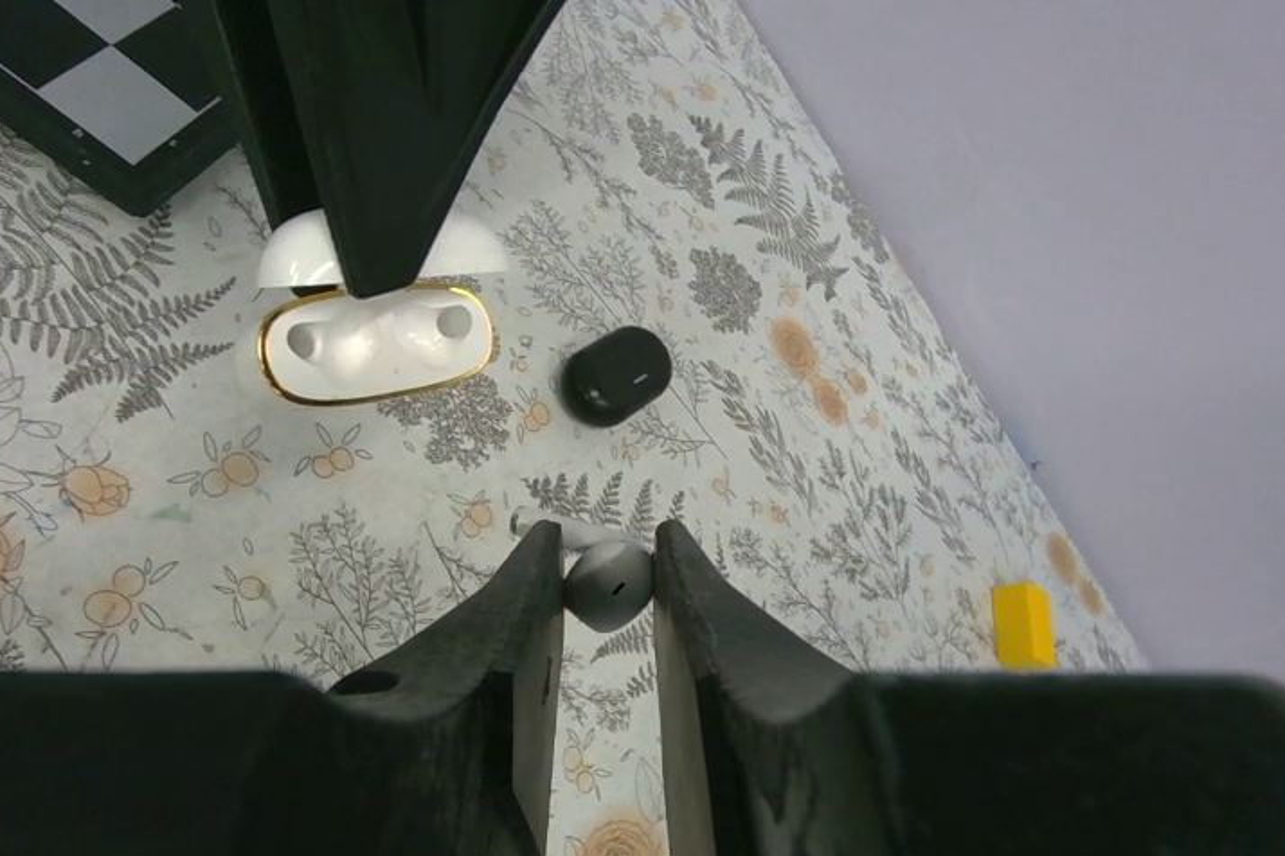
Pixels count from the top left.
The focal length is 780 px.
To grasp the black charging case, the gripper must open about 1.5 inches.
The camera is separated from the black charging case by 14.5 inches.
